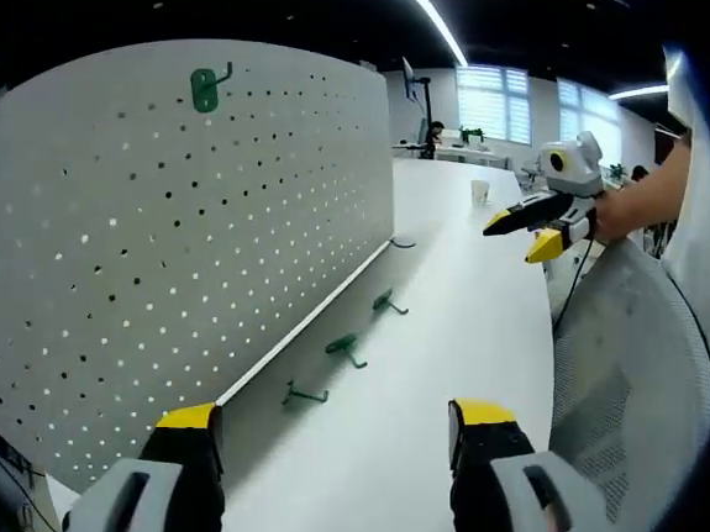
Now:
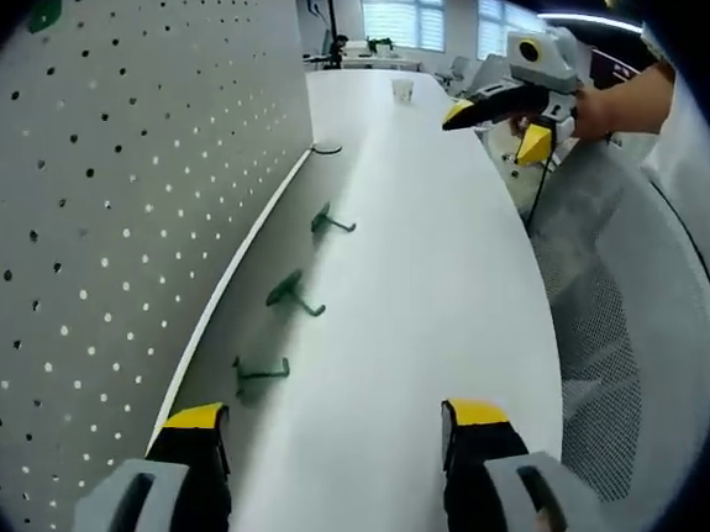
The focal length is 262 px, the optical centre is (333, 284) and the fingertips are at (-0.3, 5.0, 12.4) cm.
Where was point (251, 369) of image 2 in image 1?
[299, 390]
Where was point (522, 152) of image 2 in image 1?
[532, 251]
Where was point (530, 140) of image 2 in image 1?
[542, 240]
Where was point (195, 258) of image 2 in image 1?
[270, 315]
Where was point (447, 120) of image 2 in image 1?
[488, 227]
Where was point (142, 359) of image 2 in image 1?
[208, 371]
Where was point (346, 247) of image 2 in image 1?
[397, 325]
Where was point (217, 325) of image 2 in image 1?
[279, 360]
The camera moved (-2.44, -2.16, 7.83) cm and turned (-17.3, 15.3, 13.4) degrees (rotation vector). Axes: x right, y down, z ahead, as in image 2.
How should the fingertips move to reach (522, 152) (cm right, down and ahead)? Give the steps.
In image 1: (532, 251)
Lens distortion: too large to triangulate
Depth by eye ~ 14.8 cm
Right of the camera ~ 15.2 cm
Down from the camera ~ -10.5 cm
From the fingertips = (right, down, depth) - fingertips = (15.2, -10.5, 14.8) - (-0.3, 5.0, 12.4) = (15.5, -15.5, 2.4) cm
Is that point where the fingertips would close? no
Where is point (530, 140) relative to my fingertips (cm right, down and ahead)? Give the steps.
In image 1: (542, 240)
Lens distortion: too large to triangulate
Depth by eye ~ 14.4 cm
Right of the camera ~ 16.2 cm
Down from the camera ~ -11.9 cm
From the fingertips = (right, down, depth) - fingertips = (16.2, -11.9, 14.4) - (-0.3, 5.0, 12.4) = (16.5, -16.9, 2.0) cm
Is that point where the fingertips would close? no
